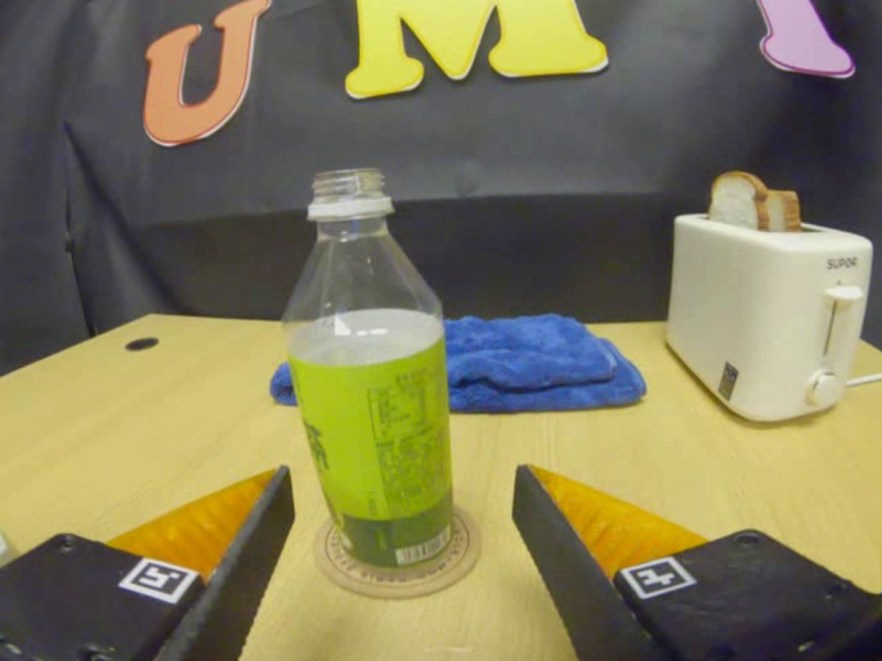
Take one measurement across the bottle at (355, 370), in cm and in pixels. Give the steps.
True size: about 5.5 cm
Edges: (292, 376), (444, 362)
Size in pixels = sqrt((444 - 292)^2 + (376 - 362)^2) = 153 px
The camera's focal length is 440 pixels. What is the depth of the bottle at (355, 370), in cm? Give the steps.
Distance = focal length * true size / size in pixels = 440 * 5.5 / 153 = 15.8 cm
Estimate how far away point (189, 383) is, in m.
0.459
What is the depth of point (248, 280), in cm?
70.5
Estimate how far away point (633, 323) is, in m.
0.516
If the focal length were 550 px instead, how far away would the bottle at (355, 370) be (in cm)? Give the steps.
Distance = focal length * true size / size in pixels = 550 * 5.5 / 153 = 19.8 cm
